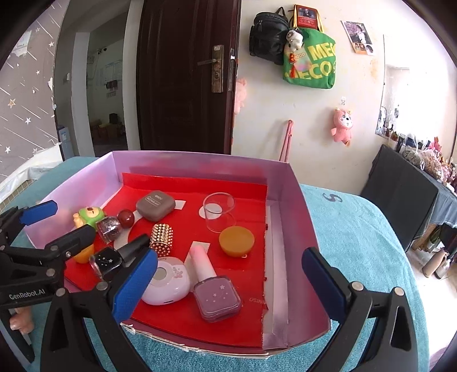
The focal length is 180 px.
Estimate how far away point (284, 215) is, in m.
0.215
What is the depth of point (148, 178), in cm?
26.0
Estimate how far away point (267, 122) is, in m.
1.037
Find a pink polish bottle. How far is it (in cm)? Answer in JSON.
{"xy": [216, 296], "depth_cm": 12.1}
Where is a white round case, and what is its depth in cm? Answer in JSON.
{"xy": [168, 286], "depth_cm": 12.3}
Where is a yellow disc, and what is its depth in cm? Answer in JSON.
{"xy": [235, 239], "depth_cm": 17.6}
